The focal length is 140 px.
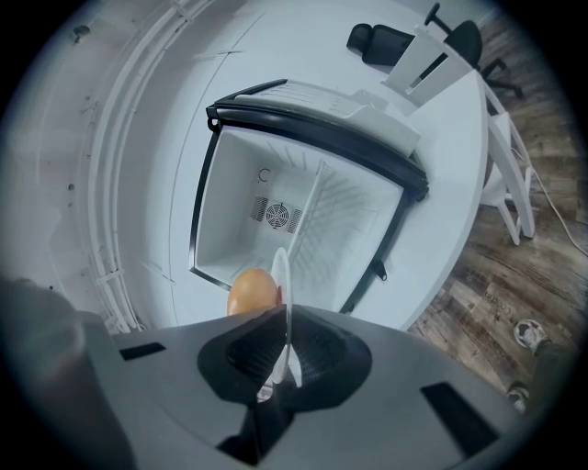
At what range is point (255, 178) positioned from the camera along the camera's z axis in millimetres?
467

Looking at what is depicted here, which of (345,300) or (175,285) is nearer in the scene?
(345,300)

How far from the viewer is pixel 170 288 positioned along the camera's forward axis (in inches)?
51.70

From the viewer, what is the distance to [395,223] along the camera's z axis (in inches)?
10.15

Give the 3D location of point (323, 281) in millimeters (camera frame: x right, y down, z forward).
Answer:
(120, 165, 491)

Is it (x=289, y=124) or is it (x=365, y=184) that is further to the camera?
(x=365, y=184)

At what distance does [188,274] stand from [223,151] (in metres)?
1.407

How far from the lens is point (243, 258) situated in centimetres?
47.7

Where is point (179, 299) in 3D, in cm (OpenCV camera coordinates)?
(-135.3, 76.7, 133.5)

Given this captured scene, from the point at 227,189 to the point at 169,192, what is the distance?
1.171 m

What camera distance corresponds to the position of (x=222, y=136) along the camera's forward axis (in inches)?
10.02

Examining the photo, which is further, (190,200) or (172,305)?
(172,305)

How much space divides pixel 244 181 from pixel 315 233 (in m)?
0.302

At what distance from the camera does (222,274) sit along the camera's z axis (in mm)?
367

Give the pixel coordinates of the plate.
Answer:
(281, 274)

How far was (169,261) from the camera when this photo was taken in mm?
1200

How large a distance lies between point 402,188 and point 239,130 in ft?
1.202

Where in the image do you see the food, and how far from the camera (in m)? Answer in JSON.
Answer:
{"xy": [254, 292], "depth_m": 0.139}

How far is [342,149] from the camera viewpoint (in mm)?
216
